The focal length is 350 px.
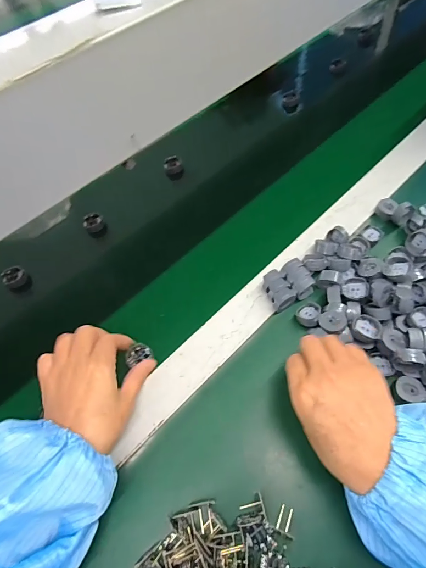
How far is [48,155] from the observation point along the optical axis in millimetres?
170

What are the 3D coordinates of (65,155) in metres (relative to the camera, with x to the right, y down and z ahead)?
(-0.074, -0.064, 0.175)

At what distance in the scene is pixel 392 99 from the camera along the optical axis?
2.006 feet

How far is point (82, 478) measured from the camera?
26.7 centimetres

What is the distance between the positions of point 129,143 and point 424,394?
13.66 inches

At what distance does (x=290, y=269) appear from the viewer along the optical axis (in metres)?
0.416

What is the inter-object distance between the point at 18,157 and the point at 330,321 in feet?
1.034

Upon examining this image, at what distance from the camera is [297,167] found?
20.70 inches

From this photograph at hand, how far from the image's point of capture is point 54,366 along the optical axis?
344mm

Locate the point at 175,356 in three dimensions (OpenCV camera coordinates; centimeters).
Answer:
(-4.2, 8.1, 39.1)

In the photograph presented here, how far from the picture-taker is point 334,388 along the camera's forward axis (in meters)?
0.280

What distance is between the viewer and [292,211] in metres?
0.494

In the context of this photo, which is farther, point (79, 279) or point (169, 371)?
point (79, 279)

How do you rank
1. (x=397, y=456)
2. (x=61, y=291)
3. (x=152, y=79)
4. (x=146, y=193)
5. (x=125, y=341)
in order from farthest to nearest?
(x=146, y=193), (x=61, y=291), (x=125, y=341), (x=397, y=456), (x=152, y=79)

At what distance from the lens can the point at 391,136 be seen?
0.570m

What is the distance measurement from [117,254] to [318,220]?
578 millimetres

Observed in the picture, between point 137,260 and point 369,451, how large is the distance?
0.779m

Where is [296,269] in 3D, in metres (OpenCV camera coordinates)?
(0.099, -0.017, 0.414)

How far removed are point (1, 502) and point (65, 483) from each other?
4.1 cm

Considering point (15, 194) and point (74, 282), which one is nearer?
point (15, 194)

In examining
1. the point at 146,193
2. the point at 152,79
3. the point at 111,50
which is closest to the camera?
the point at 111,50

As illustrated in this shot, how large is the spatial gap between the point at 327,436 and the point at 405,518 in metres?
0.067

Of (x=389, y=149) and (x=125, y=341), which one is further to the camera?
(x=389, y=149)
